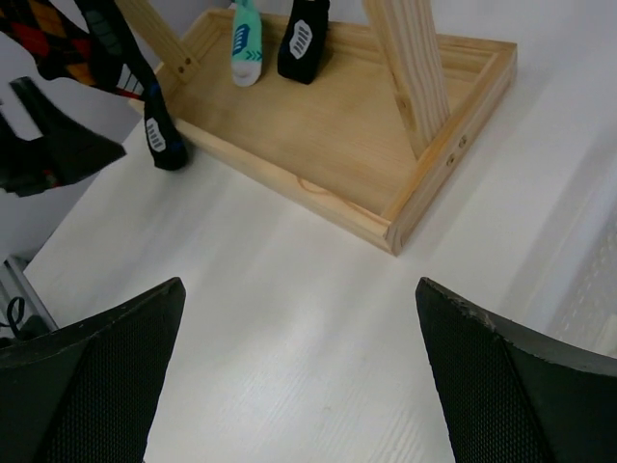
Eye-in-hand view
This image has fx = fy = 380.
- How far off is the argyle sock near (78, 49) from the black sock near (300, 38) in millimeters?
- 309 mm
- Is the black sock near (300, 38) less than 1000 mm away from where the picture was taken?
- yes
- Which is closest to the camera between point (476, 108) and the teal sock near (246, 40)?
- point (476, 108)
